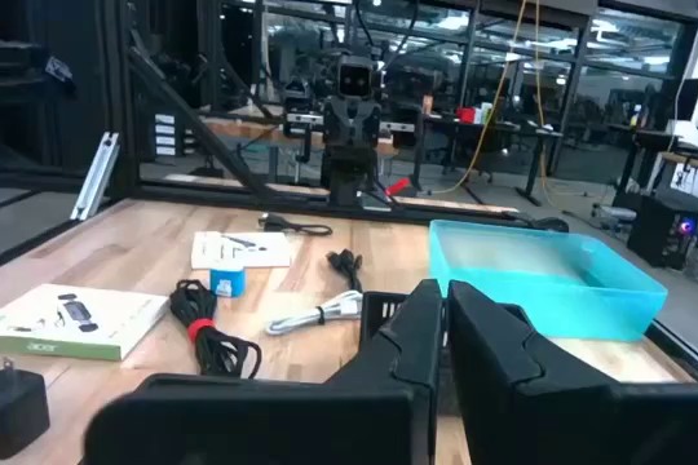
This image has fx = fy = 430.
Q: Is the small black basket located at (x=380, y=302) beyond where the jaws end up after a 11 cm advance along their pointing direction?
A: Yes.
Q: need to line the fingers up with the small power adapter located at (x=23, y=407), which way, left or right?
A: Left.
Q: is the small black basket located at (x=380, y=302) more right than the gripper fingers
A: No.
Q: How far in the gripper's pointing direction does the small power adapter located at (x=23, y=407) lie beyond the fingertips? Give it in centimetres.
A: 10.6 cm.
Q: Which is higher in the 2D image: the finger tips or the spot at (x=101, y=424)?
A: The finger tips.
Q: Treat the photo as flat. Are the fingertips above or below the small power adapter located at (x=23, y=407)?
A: Above.
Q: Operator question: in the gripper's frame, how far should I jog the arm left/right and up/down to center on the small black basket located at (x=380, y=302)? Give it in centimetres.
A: Left by 4.1 cm, down by 14.6 cm.
